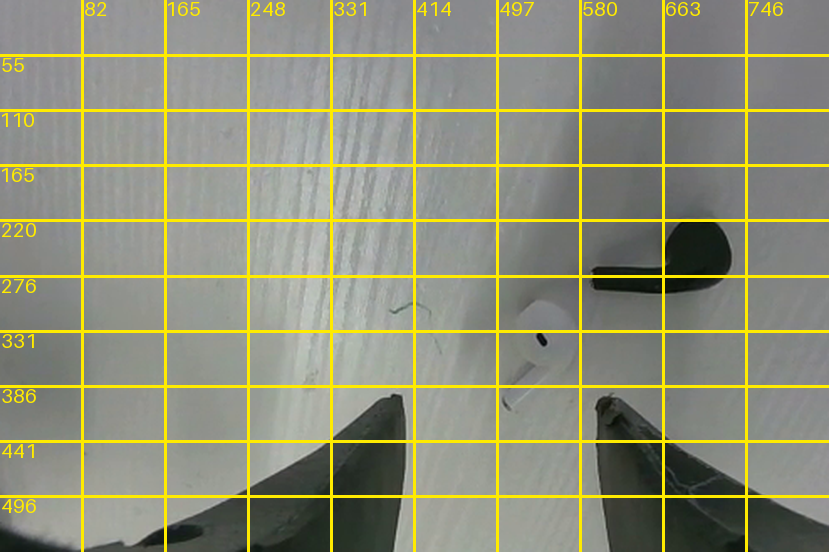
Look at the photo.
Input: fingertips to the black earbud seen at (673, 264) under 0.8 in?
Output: no
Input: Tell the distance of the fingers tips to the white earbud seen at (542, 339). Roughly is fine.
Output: I estimate 1 in.
